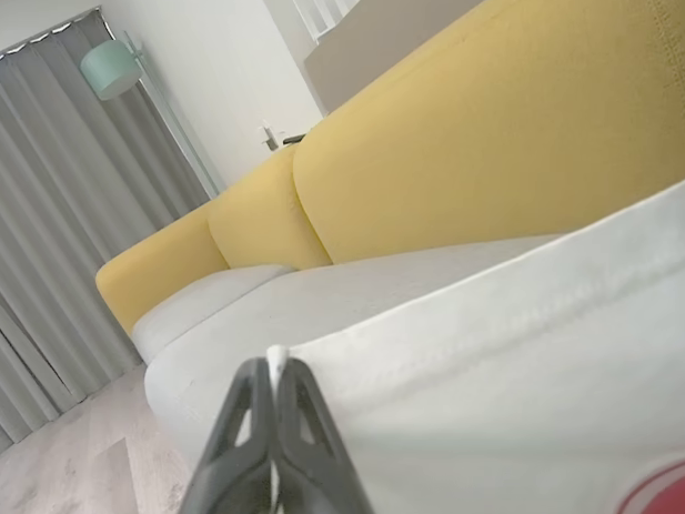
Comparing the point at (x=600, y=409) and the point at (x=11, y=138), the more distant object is the point at (x=11, y=138).
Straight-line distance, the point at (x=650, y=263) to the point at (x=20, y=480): two hundred seventy-two centimetres.
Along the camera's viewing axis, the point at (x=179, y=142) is three hundred forty-three centimetres out.
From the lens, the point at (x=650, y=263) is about twelve centimetres away.
